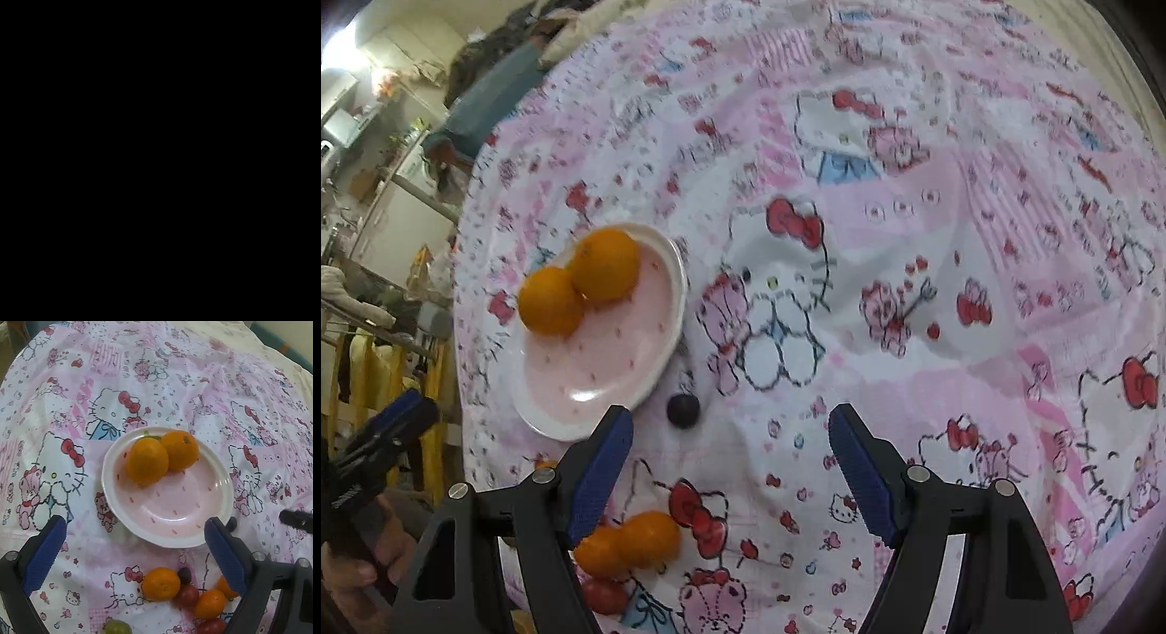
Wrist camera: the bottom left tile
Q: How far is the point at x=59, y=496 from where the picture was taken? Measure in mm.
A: 191 mm, roughly.
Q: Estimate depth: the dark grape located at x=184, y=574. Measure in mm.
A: 204 mm from the camera.
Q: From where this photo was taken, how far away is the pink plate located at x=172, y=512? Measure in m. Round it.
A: The pink plate located at x=172, y=512 sits about 0.25 m away.
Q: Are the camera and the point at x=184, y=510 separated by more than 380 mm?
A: no
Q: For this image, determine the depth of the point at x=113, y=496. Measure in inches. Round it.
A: 9 in, roughly.
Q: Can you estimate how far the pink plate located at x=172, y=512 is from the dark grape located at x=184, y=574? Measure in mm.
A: I'd say 90 mm.
